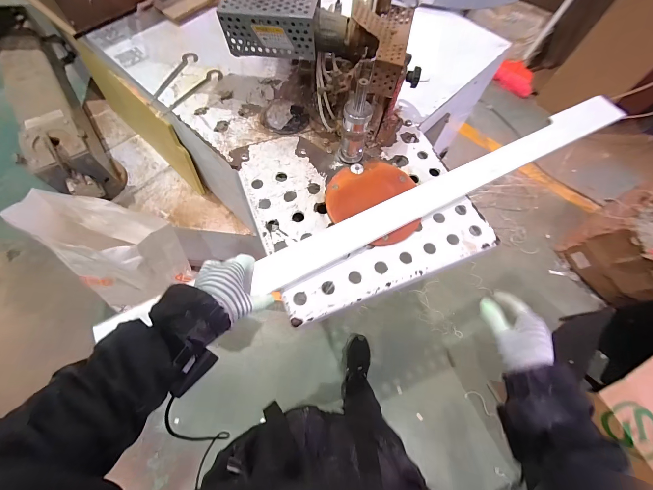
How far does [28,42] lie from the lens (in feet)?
3.409

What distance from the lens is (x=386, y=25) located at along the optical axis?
0.508 meters

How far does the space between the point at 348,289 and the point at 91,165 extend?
2.763 ft

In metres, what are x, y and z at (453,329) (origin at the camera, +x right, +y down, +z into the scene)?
(0.597, 0.398, 1.335)

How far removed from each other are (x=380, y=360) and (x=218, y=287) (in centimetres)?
103.9

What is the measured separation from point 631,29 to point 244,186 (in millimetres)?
2266

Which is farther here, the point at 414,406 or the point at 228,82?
the point at 414,406

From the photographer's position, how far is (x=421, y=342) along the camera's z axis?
1.323 m

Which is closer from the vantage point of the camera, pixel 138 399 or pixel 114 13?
pixel 138 399

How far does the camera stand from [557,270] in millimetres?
1505

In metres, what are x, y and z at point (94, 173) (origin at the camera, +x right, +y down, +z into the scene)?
(-0.680, -0.209, 0.831)

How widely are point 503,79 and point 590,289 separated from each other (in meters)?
1.512

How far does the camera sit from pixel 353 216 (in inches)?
22.24

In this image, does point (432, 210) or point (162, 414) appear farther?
point (162, 414)

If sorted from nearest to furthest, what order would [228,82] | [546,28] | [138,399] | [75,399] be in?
[75,399] < [138,399] < [228,82] < [546,28]

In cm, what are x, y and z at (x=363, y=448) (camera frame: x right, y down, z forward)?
(5.6, 30.8, 43.0)

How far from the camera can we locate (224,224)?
937 millimetres

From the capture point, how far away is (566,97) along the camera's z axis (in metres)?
1.804

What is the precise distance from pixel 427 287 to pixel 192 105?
119.7 centimetres

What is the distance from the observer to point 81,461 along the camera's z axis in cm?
25.7

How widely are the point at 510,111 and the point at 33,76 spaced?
253.2 centimetres

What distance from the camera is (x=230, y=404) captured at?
1162mm

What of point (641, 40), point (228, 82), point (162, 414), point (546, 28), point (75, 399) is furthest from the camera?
point (546, 28)
